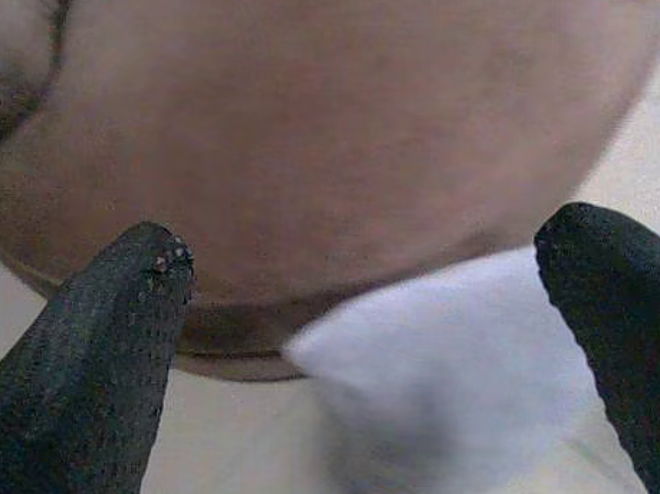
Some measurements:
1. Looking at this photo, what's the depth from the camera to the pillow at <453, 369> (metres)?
0.415 m
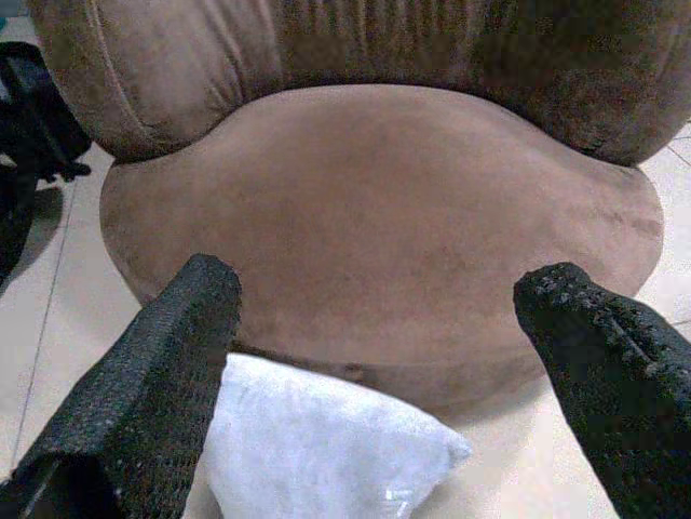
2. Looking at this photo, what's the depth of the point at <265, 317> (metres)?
0.466 m
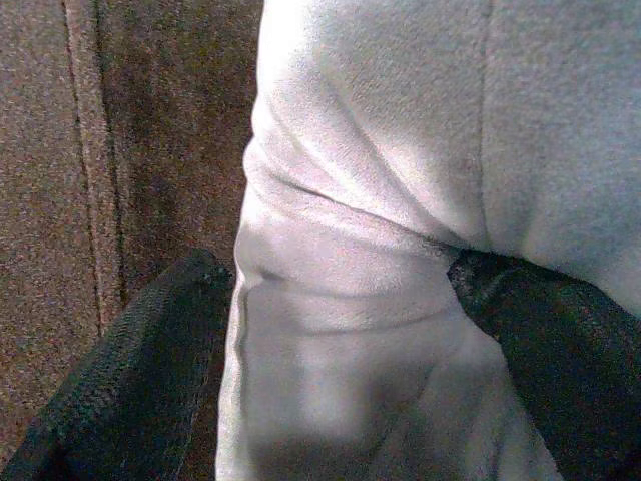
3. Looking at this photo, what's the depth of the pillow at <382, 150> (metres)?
0.080 m
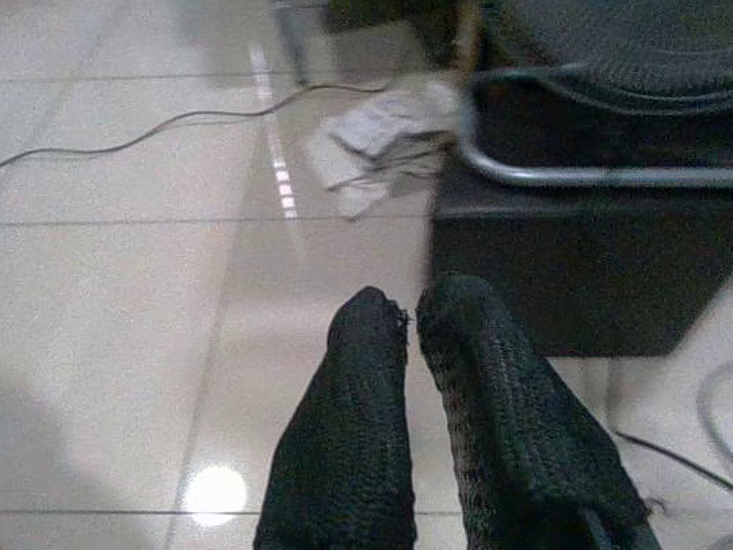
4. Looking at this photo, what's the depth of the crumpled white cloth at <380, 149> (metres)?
1.117 m
